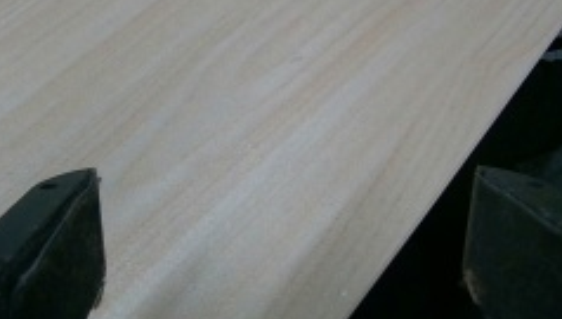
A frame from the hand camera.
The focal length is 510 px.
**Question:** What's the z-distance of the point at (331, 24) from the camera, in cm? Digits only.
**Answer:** 17.1

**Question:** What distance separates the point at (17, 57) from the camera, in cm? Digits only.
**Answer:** 15.5

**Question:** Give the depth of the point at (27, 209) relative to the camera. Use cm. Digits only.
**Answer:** 8.0

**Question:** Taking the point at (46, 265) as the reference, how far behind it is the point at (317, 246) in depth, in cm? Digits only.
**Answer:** 6.2

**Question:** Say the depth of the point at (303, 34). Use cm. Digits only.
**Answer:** 16.8

